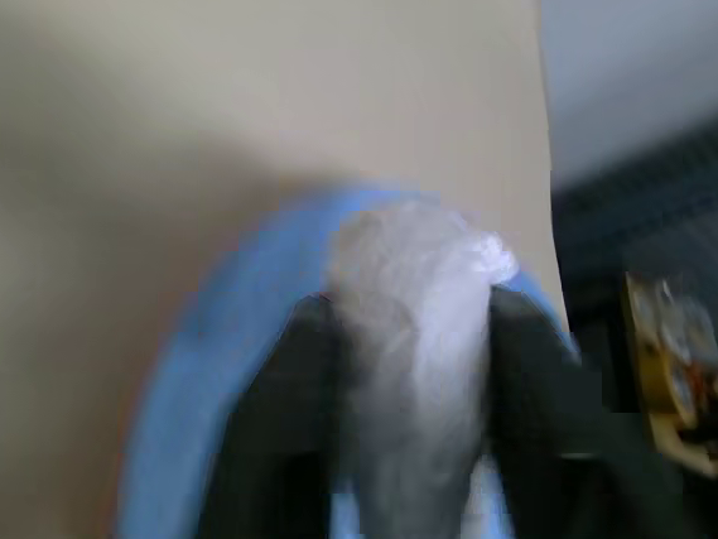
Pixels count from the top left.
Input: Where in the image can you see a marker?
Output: This image doesn't seem to have a marker in it.
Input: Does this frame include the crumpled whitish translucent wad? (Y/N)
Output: Y
